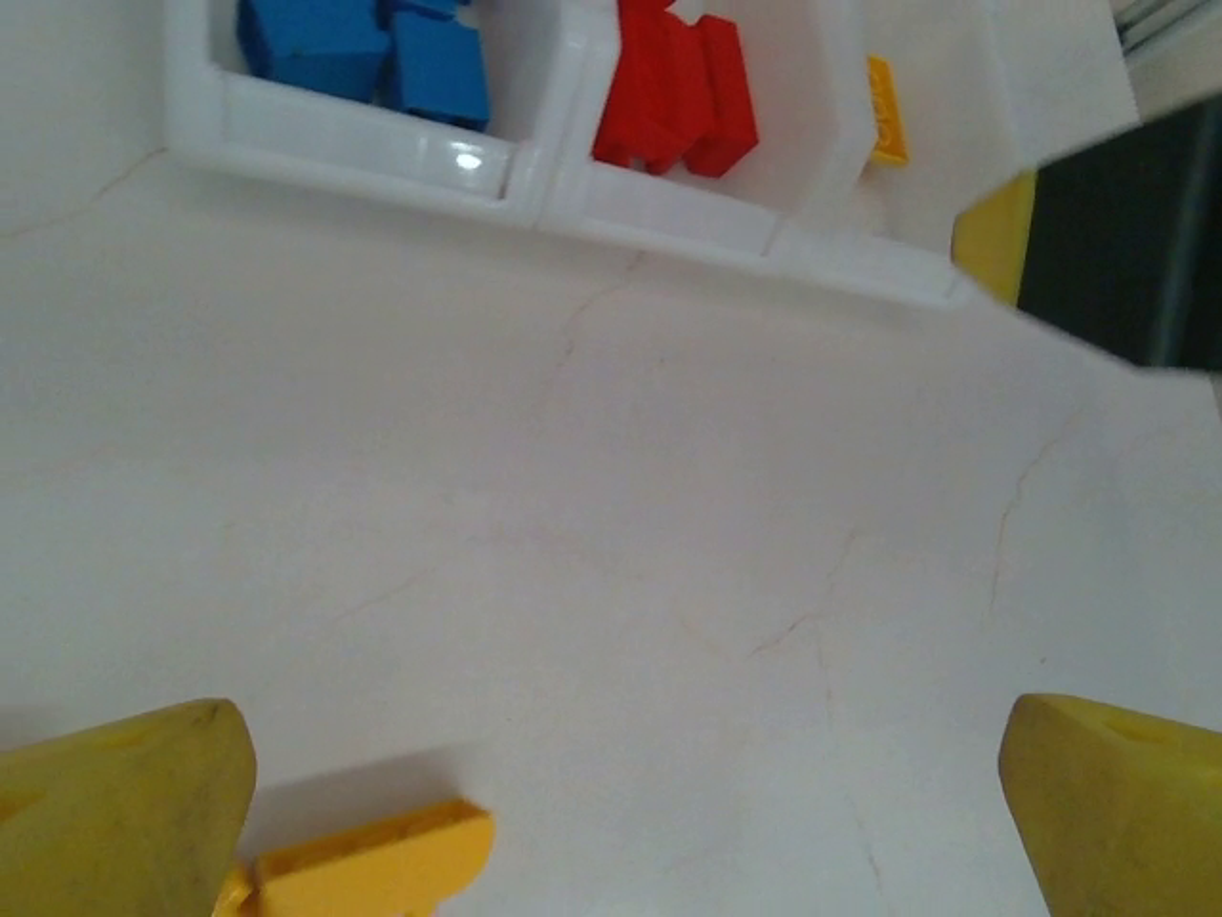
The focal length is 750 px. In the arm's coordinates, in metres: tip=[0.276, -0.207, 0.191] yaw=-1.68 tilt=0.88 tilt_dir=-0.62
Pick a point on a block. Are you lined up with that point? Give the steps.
Block: at (325, 46)
Going straight down, the gripper lands at: (350, 703)
Error right in the image ≈ -0.033 m
Error up in the image ≈ 0.211 m
Image right, in the arm's axes = (cos(yaw), sin(yaw)) = (cos(-1.68), sin(-1.68)) = (-0.109, -0.994)
Image up, in the arm's axes = (-sin(yaw), cos(yaw)) = (0.994, -0.109)
Move = error right · image right + error up · image up = -0.033 · (-0.109, -0.994) + 0.211 · (0.994, -0.109) = (0.213, 0.010) m
Goal = tip + move = (0.276, -0.207) + (0.213, 0.010) = (0.489, -0.197) m
Distance to move = √(0.213² + 0.010²) = 0.213 m
Lined up (within 0.02 m)? 0.213 ≥ 0.02, so no
